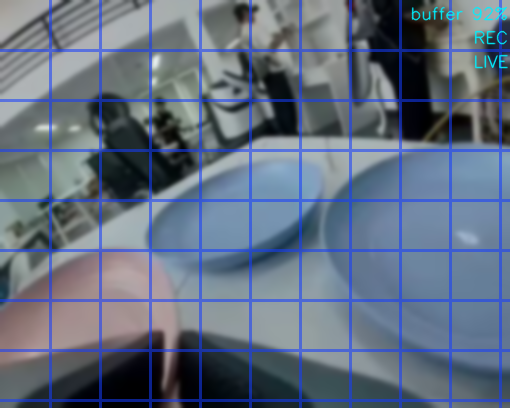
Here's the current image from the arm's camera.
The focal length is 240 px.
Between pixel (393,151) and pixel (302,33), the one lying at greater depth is pixel (302,33).
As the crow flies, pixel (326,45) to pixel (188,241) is 10.1 feet.
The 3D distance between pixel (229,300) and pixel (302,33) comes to 10.9 feet.
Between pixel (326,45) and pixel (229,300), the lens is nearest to pixel (229,300).
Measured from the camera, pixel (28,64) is 8.3 feet away.
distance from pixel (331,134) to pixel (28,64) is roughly 15.4 feet
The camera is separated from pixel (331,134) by 9.1 feet.
